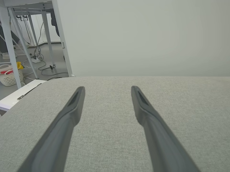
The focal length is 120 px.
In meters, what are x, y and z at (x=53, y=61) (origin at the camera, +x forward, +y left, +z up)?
(1.541, 0.857, 0.345)

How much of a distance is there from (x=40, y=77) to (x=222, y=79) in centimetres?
155.3

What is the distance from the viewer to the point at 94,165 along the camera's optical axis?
197mm

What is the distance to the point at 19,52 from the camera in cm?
205.6

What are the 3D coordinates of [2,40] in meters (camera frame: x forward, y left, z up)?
(1.750, 1.943, 0.786)

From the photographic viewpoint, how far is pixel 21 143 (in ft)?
0.73

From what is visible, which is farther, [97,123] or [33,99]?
[33,99]

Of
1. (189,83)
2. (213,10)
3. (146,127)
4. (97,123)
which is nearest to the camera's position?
(146,127)

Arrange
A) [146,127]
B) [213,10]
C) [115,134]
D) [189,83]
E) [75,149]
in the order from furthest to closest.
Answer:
1. [213,10]
2. [189,83]
3. [115,134]
4. [75,149]
5. [146,127]

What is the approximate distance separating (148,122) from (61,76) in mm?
1391

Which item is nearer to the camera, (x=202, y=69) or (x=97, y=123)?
(x=97, y=123)

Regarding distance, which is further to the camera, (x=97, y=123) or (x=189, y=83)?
(x=189, y=83)

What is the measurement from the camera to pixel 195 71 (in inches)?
26.03

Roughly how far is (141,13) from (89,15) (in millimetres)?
250

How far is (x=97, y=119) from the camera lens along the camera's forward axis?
0.28 metres

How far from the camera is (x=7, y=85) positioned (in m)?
1.15

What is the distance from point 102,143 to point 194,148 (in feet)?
0.54

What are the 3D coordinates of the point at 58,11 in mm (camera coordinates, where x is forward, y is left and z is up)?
(556, 294, 390)

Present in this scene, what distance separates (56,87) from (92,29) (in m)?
0.37

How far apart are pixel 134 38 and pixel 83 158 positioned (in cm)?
56.4

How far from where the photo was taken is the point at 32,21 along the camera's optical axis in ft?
6.90

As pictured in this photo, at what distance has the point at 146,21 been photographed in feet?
1.80

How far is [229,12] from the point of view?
0.50 m
